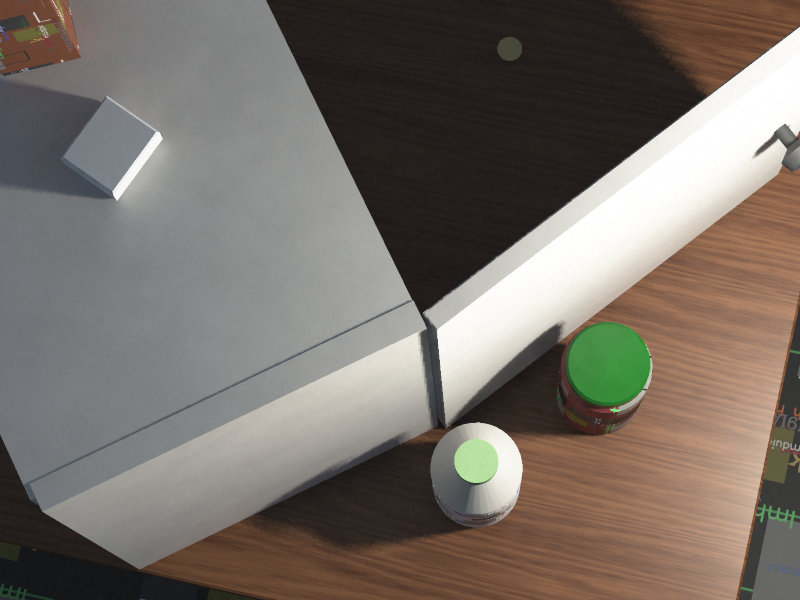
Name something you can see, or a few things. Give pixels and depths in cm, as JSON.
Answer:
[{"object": "jar", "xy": [603, 378], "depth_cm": 192.5}, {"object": "coin", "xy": [509, 49], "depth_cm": 212.1}]

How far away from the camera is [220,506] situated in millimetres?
1942

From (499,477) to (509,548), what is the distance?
0.136m

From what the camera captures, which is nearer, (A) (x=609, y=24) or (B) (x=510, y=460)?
(B) (x=510, y=460)

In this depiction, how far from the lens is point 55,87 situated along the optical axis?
1.647 m

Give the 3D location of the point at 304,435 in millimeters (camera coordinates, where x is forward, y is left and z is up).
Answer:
(1803, 61, -86)

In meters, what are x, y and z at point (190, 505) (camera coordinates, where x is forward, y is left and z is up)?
(1.867, 0.139, -0.136)

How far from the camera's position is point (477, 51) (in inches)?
83.59

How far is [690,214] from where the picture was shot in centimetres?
194.9

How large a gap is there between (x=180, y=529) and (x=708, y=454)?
39.6 centimetres

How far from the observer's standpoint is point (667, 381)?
81.82 inches

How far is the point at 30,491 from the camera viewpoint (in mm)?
1609

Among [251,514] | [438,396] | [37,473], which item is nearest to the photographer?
[37,473]

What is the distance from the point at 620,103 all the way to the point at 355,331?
1.824ft

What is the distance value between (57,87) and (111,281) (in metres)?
0.120

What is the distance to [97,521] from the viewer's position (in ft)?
5.714

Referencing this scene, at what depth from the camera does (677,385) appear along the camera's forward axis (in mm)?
2078
